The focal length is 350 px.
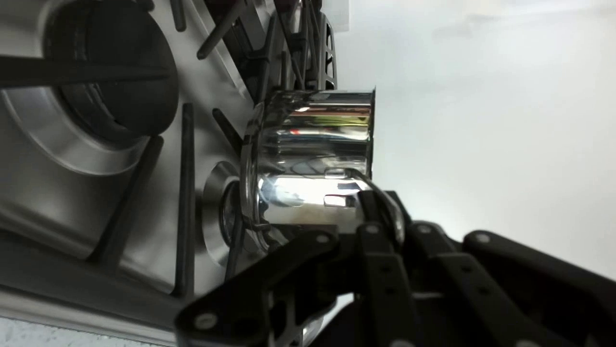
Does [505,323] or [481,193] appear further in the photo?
[481,193]

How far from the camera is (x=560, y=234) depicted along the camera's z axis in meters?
0.60

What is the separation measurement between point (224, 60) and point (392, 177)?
443 mm

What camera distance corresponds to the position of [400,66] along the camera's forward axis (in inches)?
31.97

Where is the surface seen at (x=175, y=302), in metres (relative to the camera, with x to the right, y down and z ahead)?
(-0.076, 0.072, 0.199)

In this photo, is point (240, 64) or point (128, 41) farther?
point (240, 64)

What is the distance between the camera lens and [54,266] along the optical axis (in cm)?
12.9

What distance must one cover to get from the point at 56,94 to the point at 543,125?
761 mm

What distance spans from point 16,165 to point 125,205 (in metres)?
0.07

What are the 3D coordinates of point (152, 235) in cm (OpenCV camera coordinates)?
(-12.7, 4.8, 28.3)

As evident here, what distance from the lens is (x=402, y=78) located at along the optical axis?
0.80m

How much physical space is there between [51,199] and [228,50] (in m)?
0.23

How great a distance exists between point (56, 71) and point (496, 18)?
913 millimetres

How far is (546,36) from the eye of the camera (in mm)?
759

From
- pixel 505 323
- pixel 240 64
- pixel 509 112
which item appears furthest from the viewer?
pixel 509 112

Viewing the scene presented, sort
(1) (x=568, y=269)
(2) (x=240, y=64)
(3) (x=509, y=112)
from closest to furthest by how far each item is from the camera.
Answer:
(1) (x=568, y=269) → (2) (x=240, y=64) → (3) (x=509, y=112)

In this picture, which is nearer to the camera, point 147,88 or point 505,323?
point 505,323

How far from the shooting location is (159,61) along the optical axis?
253 mm

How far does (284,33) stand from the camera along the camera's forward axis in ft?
1.94

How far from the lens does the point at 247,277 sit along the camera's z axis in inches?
3.94

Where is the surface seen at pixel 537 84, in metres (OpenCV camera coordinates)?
(0.459, -0.184, 0.716)

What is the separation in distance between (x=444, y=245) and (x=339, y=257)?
35mm

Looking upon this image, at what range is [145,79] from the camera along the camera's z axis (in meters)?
0.19
